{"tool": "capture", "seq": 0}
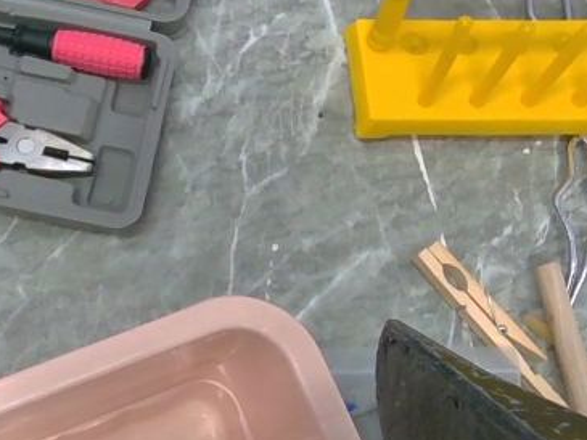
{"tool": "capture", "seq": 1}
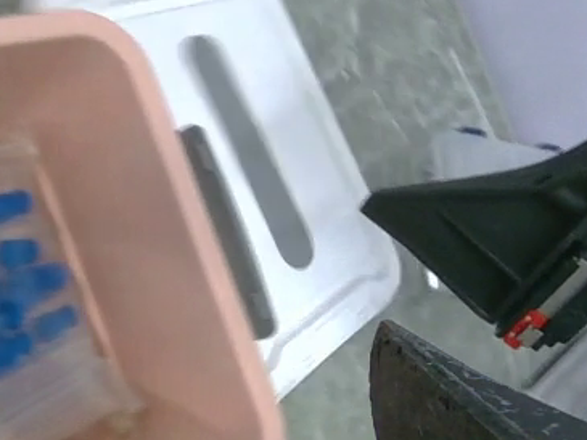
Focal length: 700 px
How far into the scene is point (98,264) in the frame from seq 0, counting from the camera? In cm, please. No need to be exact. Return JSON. {"result_cm": 38}
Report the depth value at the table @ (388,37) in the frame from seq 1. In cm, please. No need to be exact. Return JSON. {"result_cm": 64}
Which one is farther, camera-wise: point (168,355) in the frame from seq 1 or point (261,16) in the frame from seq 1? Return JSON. {"result": "point (261,16) in the frame from seq 1"}
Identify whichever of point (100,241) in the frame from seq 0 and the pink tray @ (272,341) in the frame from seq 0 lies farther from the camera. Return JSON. {"result": "point (100,241) in the frame from seq 0"}
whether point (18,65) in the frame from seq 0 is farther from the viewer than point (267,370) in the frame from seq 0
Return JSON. {"result": true}
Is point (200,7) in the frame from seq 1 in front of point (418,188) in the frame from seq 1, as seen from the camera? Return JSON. {"result": false}
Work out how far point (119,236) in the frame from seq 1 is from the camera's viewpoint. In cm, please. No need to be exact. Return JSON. {"result_cm": 32}
